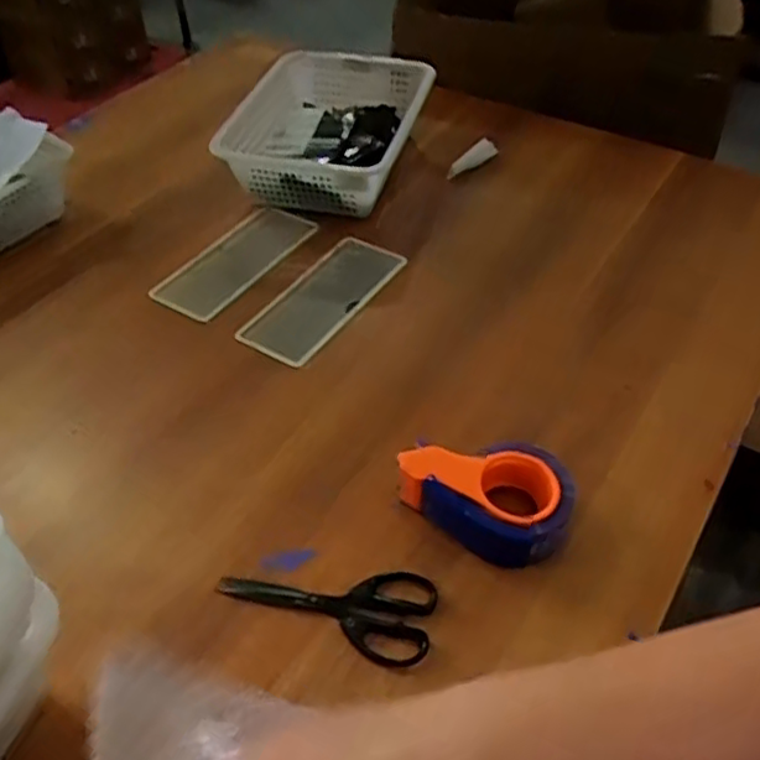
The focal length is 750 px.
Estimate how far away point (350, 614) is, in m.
0.678
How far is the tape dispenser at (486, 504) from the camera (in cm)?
72.5
